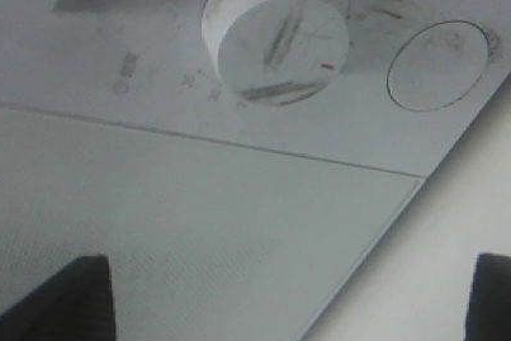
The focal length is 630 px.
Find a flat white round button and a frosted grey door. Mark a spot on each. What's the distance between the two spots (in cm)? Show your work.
Flat white round button: at (440, 67), depth ≈ 20.4 cm
Frosted grey door: at (74, 188), depth ≈ 19.8 cm
Offset across the image ≈ 12.2 cm
Depth offset = 20.4 − 19.8 = 0.6 cm
Distance = √(offset across the image² + depth offset²) = √(12.2² + 0.6²) = 12.2 cm
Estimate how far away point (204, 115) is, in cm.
19.2
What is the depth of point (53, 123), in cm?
17.9
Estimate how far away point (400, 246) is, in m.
0.276
